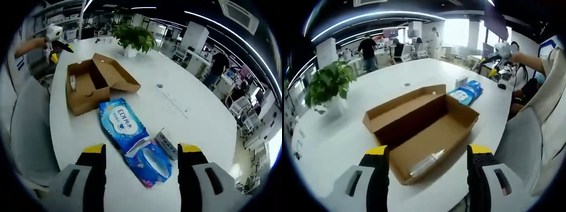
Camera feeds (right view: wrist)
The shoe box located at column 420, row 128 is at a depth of 33 centimeters.
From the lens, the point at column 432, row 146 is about 28 centimeters away.
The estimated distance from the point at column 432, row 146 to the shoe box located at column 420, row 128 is 8 centimeters.
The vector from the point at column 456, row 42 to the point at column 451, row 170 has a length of 554 centimeters.
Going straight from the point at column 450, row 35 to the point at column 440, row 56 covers 153 centimeters.
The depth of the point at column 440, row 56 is 445 centimeters.
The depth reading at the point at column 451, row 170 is 21 centimeters.
